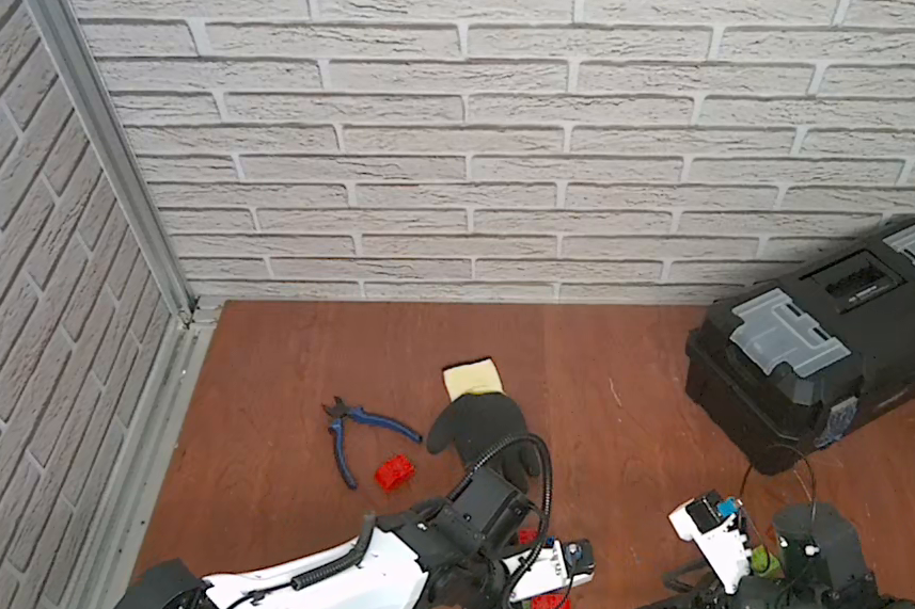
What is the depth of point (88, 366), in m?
1.003
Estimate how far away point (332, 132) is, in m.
1.039
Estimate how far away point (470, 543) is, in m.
0.689
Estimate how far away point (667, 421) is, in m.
1.099
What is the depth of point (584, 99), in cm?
100.5
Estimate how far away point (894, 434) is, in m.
1.083
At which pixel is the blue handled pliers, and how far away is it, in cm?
(340, 414), 107.5 cm
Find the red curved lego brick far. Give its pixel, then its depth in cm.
(397, 470), 101.8 cm
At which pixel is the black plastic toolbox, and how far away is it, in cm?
(790, 363), 92.7 cm
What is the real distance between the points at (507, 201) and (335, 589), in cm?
72.7
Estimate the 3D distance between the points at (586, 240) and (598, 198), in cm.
7.5
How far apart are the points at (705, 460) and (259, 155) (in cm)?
74.1
